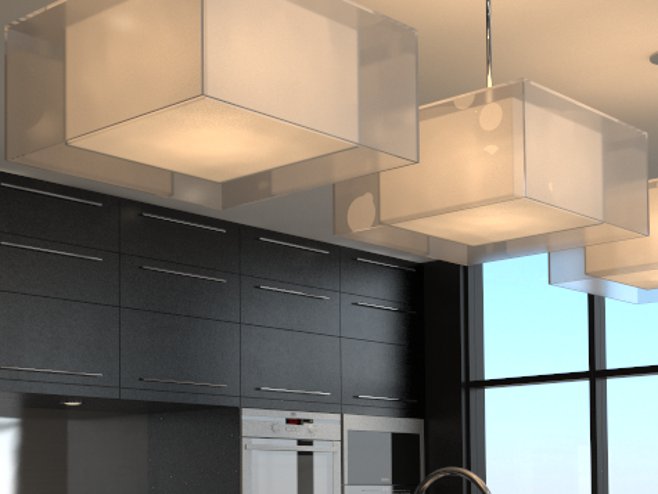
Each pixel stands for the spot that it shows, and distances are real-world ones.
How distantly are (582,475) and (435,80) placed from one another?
2.91m

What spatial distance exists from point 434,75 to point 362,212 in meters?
1.17

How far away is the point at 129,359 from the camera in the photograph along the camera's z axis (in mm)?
5306

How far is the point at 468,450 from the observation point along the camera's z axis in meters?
6.62

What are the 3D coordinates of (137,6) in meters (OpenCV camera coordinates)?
(-0.31, -0.39, 2.09)

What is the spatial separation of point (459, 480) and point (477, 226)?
3812 millimetres

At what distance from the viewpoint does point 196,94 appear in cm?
196

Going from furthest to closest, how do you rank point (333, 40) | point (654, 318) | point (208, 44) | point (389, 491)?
point (389, 491)
point (654, 318)
point (333, 40)
point (208, 44)

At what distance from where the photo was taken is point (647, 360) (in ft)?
19.8

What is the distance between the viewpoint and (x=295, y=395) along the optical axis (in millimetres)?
6044

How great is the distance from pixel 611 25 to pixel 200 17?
1901mm

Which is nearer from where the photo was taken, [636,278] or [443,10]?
[443,10]

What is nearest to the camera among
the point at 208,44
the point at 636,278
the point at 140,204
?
the point at 208,44

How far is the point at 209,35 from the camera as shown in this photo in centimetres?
199

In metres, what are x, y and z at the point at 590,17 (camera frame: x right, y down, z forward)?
(0.72, -0.62, 3.52)

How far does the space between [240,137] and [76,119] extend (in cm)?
30

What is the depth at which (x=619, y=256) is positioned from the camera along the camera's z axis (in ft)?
11.5

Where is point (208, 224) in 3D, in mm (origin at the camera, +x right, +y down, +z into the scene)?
(-560, -97, 5777)

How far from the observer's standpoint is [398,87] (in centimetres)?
233

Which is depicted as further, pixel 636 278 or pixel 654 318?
pixel 654 318

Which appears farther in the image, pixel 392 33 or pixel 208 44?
pixel 392 33

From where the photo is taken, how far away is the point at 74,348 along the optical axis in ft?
16.7

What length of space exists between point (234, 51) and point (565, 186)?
99 cm
